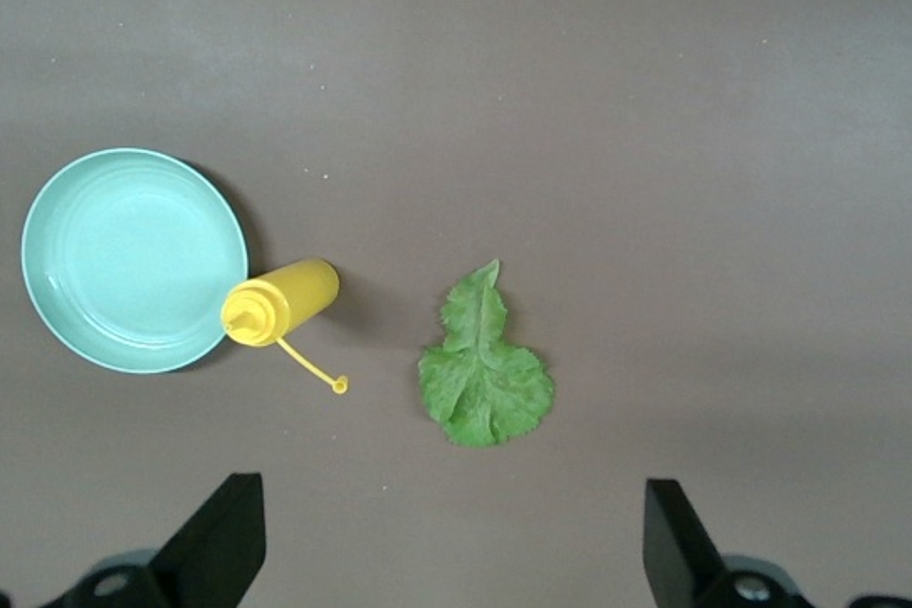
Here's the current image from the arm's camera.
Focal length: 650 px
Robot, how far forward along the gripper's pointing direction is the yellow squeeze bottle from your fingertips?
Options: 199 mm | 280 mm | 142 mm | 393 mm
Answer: 280 mm
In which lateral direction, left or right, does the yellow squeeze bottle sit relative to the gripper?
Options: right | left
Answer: left
